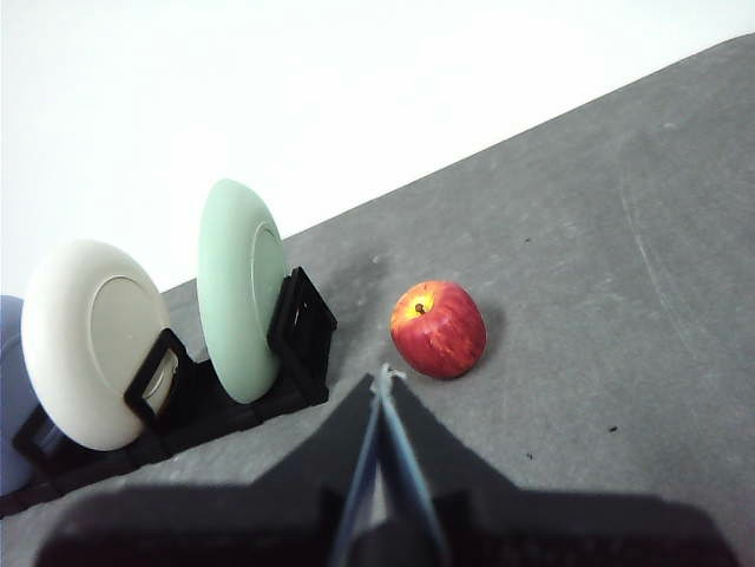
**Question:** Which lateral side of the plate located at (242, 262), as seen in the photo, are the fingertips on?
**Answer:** right

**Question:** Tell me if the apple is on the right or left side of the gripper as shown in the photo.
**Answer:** right

